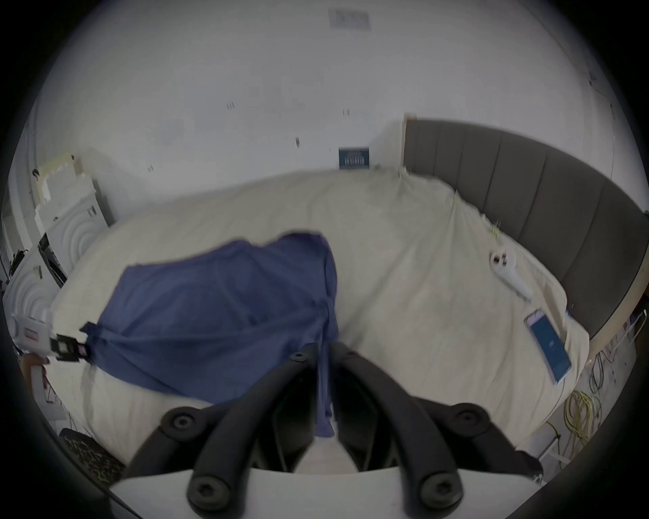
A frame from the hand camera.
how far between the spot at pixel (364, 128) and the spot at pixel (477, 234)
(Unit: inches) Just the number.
34
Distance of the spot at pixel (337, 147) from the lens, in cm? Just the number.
95
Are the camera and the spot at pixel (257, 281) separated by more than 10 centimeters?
yep
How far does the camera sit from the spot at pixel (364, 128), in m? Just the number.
0.89
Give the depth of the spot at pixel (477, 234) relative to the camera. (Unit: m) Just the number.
0.38
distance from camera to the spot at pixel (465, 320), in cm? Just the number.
24
